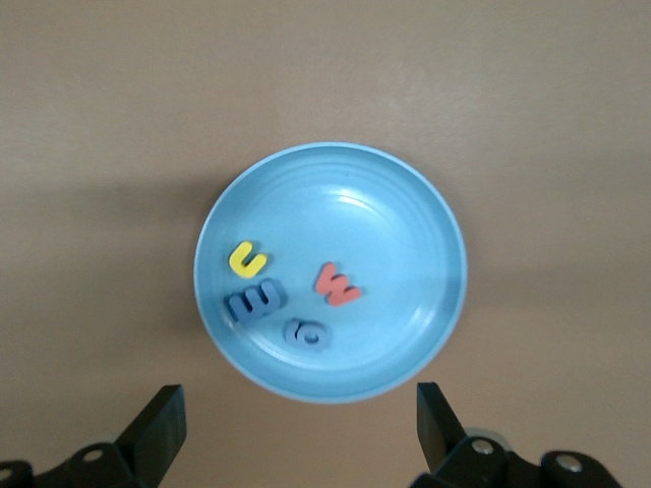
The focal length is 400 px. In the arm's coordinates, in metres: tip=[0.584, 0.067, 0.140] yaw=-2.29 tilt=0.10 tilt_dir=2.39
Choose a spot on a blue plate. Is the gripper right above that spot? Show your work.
Blue plate: pixel (407, 214)
Going straight down, the gripper lands at: (312, 284)
Gap right in the image ≈ 0.072 m
Gap up in the image ≈ 0.053 m
Image right, in the arm's axes = (cos(yaw), sin(yaw)) = (cos(-2.29), sin(-2.29)) = (-0.659, -0.752)
Image up, in the arm's axes = (-sin(yaw), cos(yaw)) = (0.752, -0.659)
Move = gap right * image right + gap up * image up = 0.072 * (-0.659, -0.752) + 0.053 * (0.752, -0.659) = (-0.008, -0.089) m
Target = tip + move = (0.584, 0.067) + (-0.008, -0.089) = (0.576, -0.022) m
Distance to move = sqrt((-0.008)^2 + (-0.089)^2) = 0.089 m
Lined up (within 0.02 m)? 0.089 >= 0.02, so no
